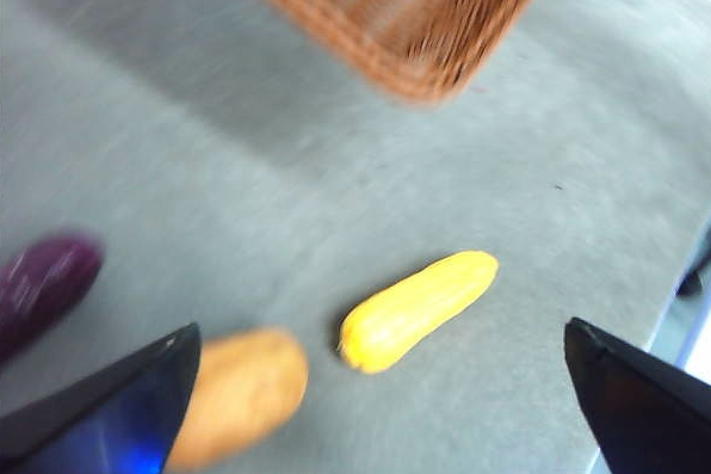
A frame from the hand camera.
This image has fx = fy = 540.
tool tip to the yellow corn cob along axis: 19.3 centimetres.
lateral correction for the eggplant: Left.
gripper translation to the brown wicker basket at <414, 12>: 2.3 centimetres to the right, 8.2 centimetres up and 33.4 centimetres forward.
the potato at <249, 386> lateral displacement from the fingertips: 7.2 centimetres to the left.
the yellow corn cob horizontal offset from tool tip: 0.7 centimetres to the right.
gripper-frame up/down to the potato at <249, 386>: 10.8 centimetres down.
fingertip approach distance the eggplant: 17.4 centimetres.
forward gripper travel left to the potato at <249, 386>: 12.7 centimetres.
